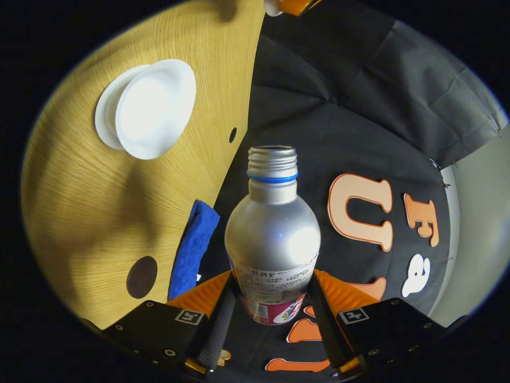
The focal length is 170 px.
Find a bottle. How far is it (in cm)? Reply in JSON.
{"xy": [272, 235], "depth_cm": 8.3}
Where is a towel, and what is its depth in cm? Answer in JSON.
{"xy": [203, 218], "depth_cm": 42.4}
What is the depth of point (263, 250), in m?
0.082
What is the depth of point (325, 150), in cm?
65.2
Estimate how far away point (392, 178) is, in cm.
67.1
